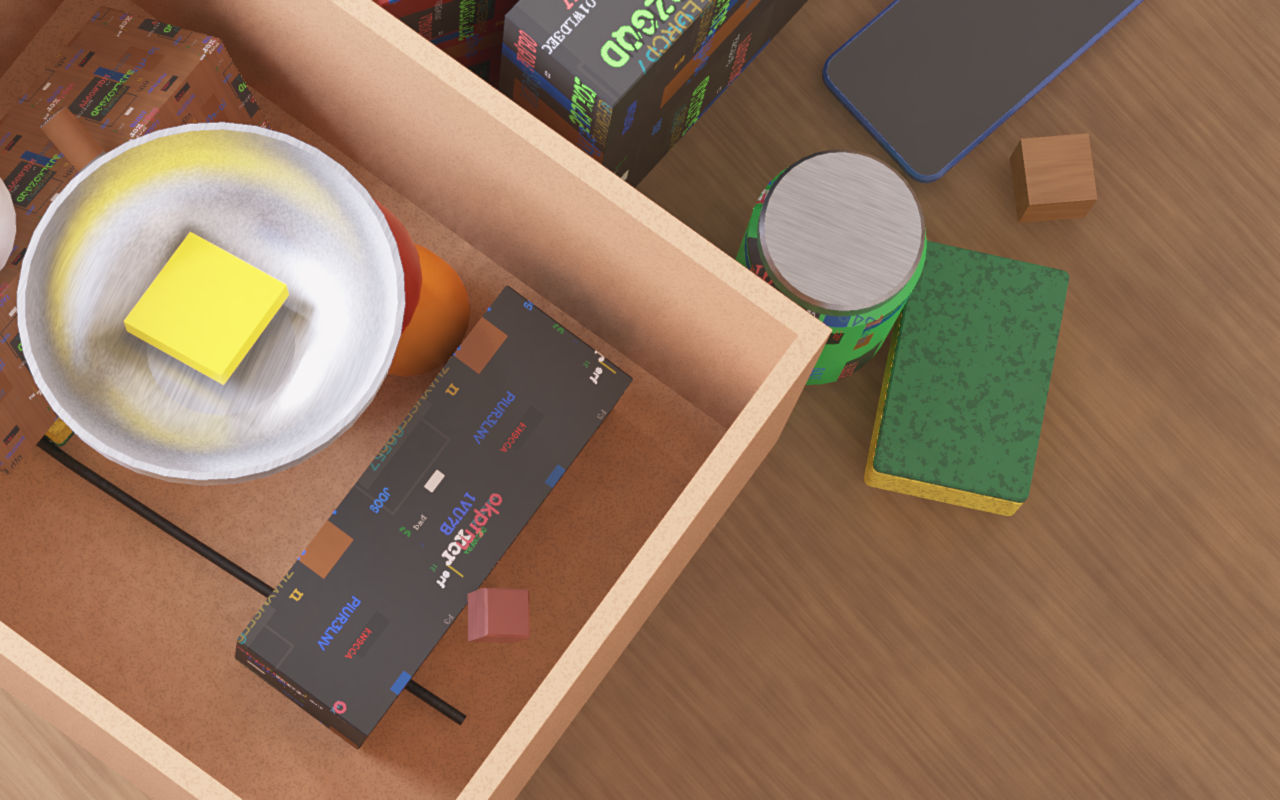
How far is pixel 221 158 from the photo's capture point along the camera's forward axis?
151.4cm

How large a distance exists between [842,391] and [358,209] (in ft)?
0.945

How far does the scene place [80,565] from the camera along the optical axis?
1639 mm

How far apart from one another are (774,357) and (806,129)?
0.226 meters

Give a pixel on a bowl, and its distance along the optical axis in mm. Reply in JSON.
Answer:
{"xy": [260, 225], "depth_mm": 1530}

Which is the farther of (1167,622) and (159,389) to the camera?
(1167,622)

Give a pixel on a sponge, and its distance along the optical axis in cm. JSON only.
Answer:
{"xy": [968, 380], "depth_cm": 164.7}

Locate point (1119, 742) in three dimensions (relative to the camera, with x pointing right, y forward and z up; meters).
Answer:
(0.219, 1.656, -0.156)

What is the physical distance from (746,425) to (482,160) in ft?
0.592

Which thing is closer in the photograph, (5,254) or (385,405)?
(5,254)

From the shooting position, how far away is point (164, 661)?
1.632 metres

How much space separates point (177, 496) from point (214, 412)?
0.148 metres

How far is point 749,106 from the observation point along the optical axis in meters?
1.709

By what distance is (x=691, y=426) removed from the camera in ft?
5.483

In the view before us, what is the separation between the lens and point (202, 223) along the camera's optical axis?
1.530 meters

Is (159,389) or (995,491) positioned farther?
(995,491)

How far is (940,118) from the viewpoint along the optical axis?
170.6 cm

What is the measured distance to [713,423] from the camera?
1.672 metres

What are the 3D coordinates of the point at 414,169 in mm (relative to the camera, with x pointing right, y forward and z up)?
(-101, 1629, 103)
